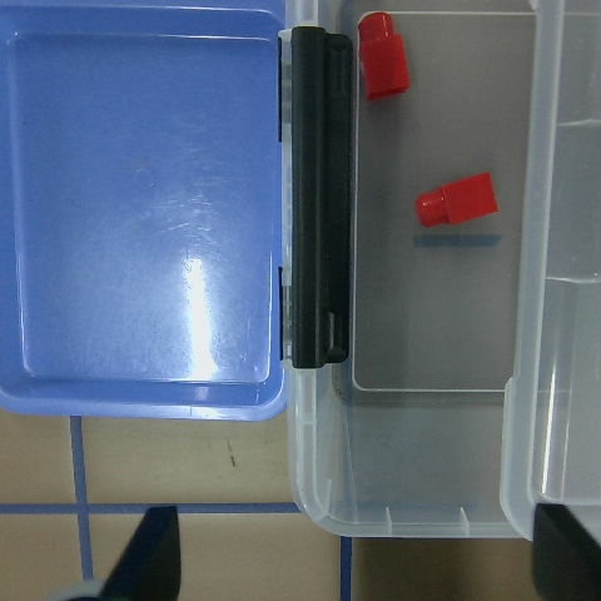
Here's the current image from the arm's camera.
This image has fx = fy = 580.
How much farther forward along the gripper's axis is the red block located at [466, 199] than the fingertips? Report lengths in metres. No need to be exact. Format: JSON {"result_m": 0.29}
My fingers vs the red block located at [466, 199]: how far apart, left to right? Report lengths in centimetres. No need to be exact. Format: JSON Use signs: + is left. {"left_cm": -10}
